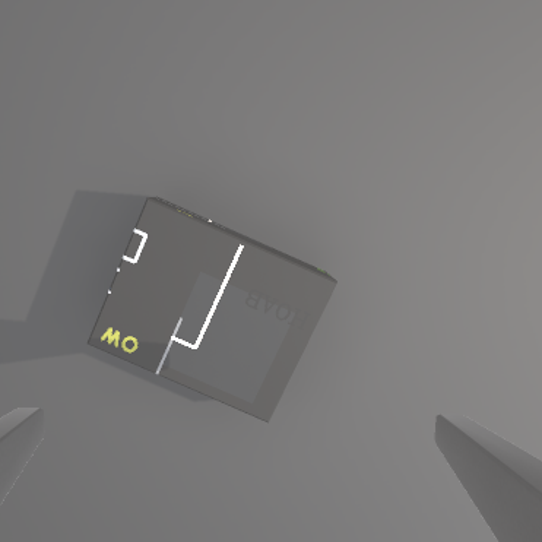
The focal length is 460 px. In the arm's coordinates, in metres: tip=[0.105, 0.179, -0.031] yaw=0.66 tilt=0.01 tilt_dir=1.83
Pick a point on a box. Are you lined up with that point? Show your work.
Box: at (211, 308)
Where the gripper would land: (236, 350)
Error right in the picture: about -0.010 m
Error up in the picture: about 0.017 m
Picture right, in the arm's axes = (cos(yaw), sin(yaw)) = (cos(0.66), sin(0.66)) = (0.790, 0.613)
Picture up, in the arm's axes = (-sin(yaw), cos(yaw)) = (-0.613, 0.790)
Move = error right * picture right + error up * picture up = -0.010 * (0.790, 0.613) + 0.017 * (-0.613, 0.790) = (-0.018, 0.007) m
New position = tip + move = (0.105, 0.179) + (-0.018, 0.007) = (0.087, 0.186) m
Length of the move = sqrt((-0.018)^2 + 0.007^2) = 0.019 m
Lined up (within 0.02 m)? 0.019 < 0.02, so yes
